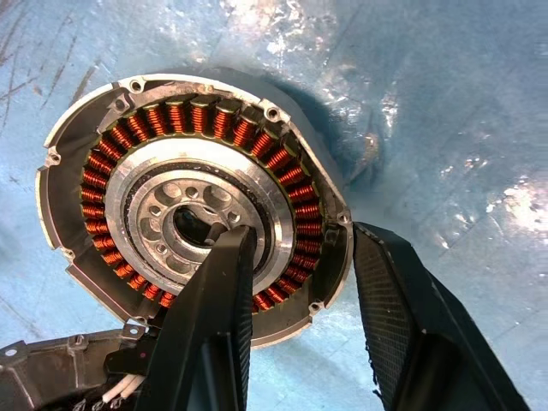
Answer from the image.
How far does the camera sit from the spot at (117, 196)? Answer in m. about 0.109 metres
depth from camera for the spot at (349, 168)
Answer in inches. about 4.5 inches
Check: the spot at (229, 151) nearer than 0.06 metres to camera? no
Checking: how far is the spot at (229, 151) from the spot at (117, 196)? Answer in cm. about 4.2 centimetres
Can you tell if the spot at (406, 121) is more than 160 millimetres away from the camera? no
